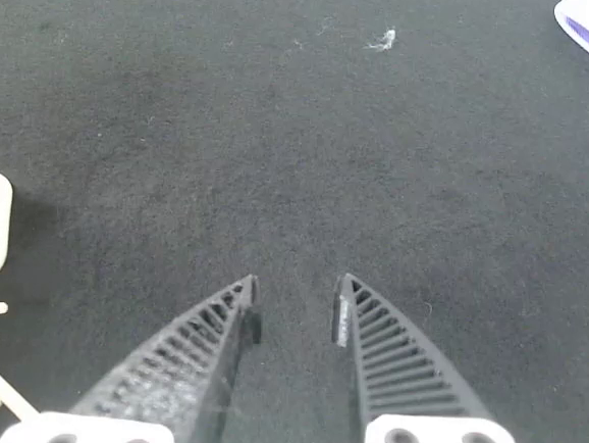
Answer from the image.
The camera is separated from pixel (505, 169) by 237 mm.
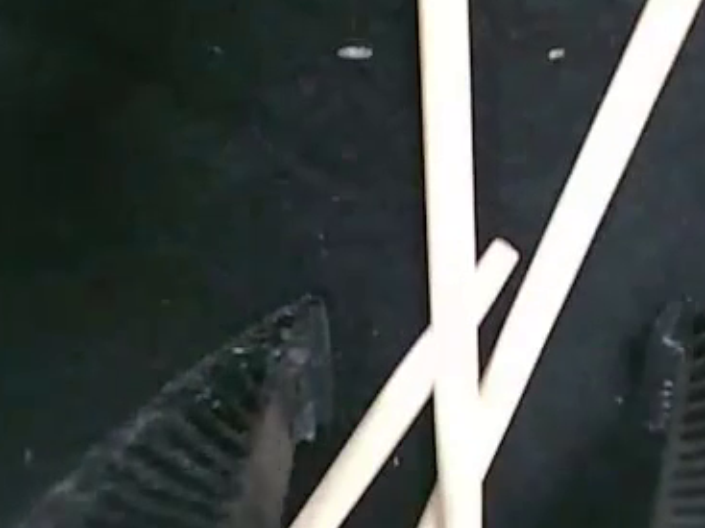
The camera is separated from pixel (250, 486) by 99 mm.
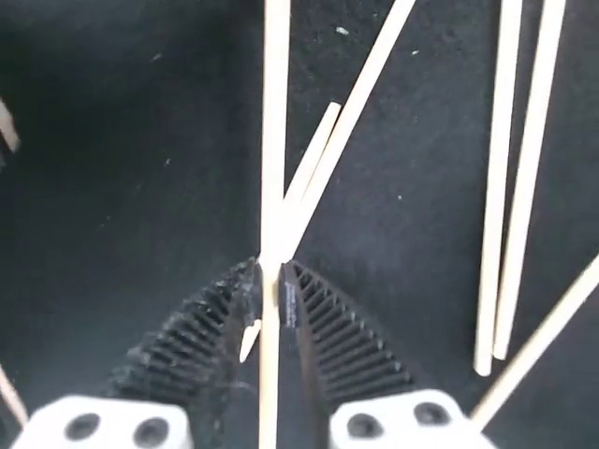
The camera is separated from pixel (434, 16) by 137 mm.
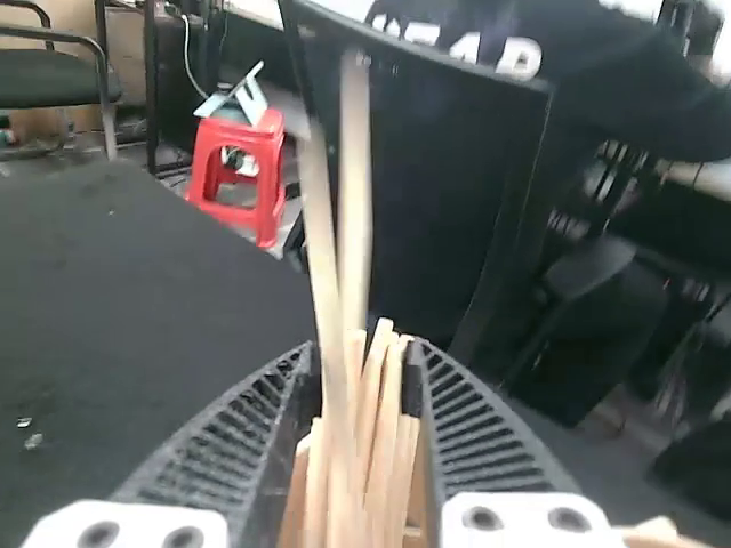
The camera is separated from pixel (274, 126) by 1477 mm.
